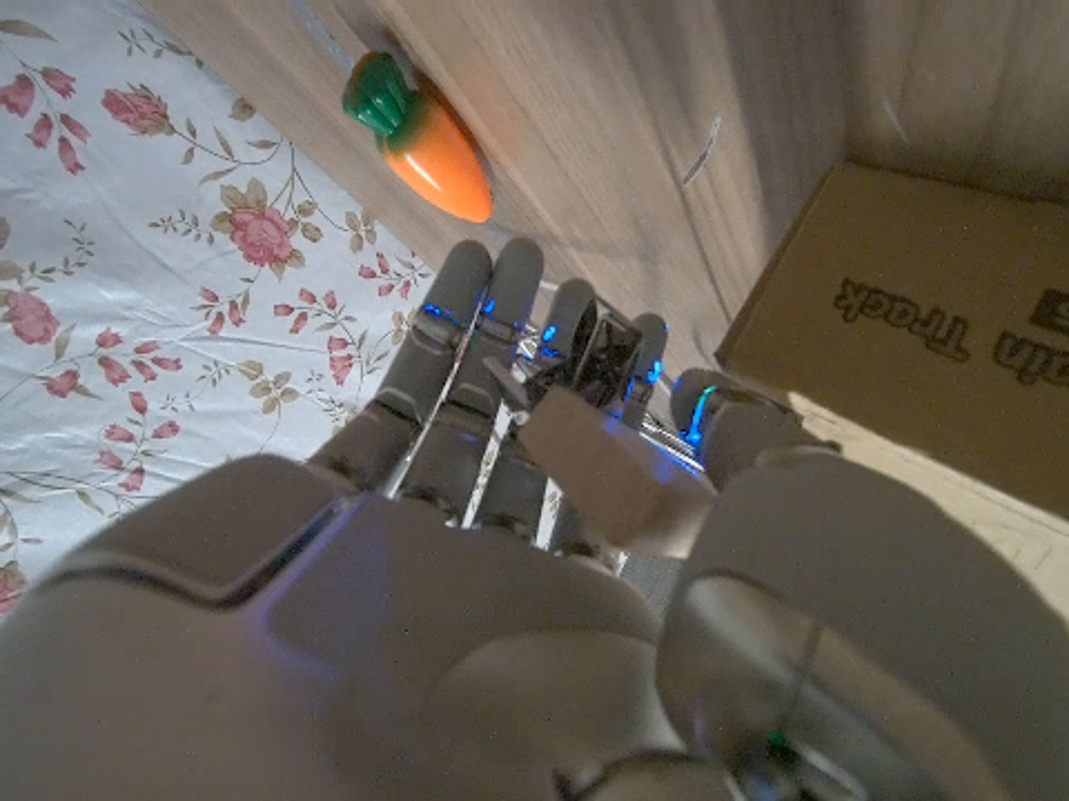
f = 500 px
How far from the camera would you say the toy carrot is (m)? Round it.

0.24m

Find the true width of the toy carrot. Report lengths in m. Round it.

0.04m

